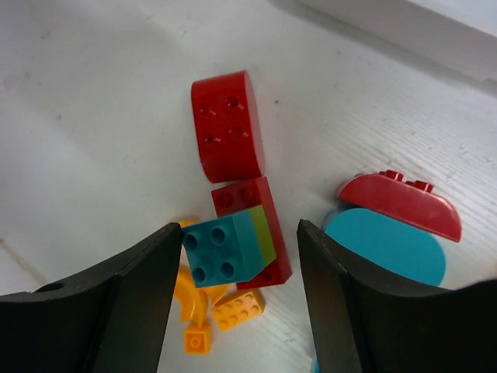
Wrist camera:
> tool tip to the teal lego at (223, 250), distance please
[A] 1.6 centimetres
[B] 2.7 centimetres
A
